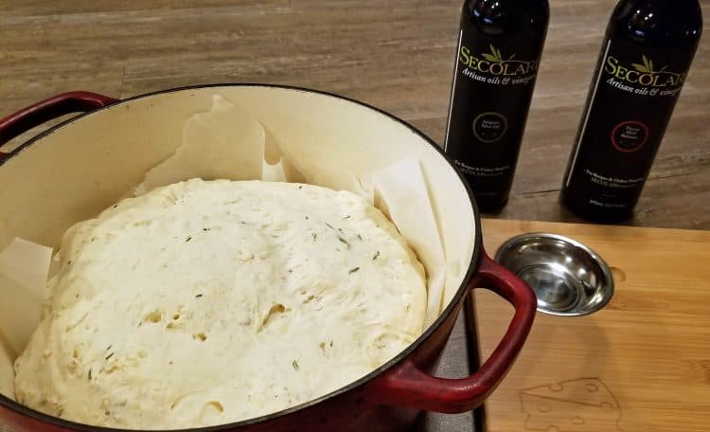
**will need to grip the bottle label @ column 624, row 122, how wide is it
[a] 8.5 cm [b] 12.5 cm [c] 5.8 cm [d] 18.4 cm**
[c]

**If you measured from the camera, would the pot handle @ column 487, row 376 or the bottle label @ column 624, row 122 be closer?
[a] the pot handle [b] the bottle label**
[a]

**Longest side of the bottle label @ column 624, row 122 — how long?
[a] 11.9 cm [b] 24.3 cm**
[a]

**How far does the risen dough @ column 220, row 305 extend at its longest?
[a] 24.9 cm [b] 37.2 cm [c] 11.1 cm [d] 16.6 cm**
[a]

